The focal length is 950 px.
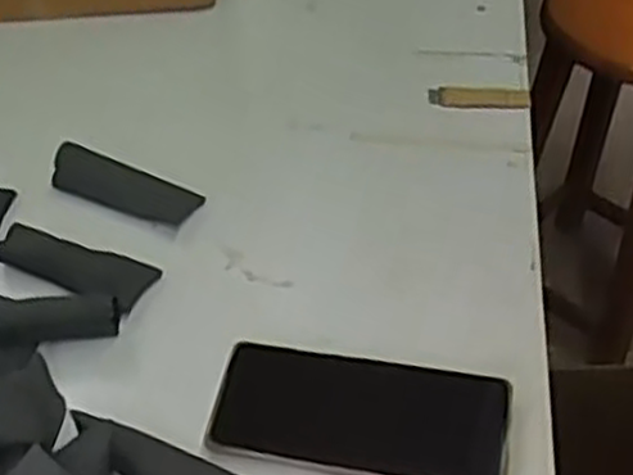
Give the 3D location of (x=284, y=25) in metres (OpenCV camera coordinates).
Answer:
(-0.030, -0.195, 0.874)

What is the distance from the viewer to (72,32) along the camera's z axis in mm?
845

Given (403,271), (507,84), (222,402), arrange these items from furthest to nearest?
(507,84)
(403,271)
(222,402)

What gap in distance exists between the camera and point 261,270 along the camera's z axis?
0.624m

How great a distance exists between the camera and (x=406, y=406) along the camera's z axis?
0.539m

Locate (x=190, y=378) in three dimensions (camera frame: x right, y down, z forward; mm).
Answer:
(-74, 83, 556)

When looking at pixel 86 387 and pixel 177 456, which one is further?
pixel 86 387

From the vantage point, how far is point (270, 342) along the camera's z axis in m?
0.567

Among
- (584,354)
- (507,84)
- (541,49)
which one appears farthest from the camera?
(584,354)

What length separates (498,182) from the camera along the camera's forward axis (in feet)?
2.288

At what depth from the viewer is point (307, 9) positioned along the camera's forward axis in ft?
2.868

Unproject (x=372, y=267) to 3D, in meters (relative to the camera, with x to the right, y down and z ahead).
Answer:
(0.037, 0.020, 0.633)

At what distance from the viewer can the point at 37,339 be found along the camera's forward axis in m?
0.567

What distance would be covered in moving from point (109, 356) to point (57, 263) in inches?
3.08

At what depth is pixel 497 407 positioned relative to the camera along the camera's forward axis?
21.08 inches

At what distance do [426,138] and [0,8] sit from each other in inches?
15.67

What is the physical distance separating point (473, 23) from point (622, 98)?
1.990 feet

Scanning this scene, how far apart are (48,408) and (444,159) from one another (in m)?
0.357

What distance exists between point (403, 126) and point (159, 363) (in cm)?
28.4

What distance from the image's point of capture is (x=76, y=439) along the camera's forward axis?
19.34 inches

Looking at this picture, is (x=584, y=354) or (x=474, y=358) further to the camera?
(x=584, y=354)

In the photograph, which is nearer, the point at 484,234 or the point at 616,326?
the point at 484,234
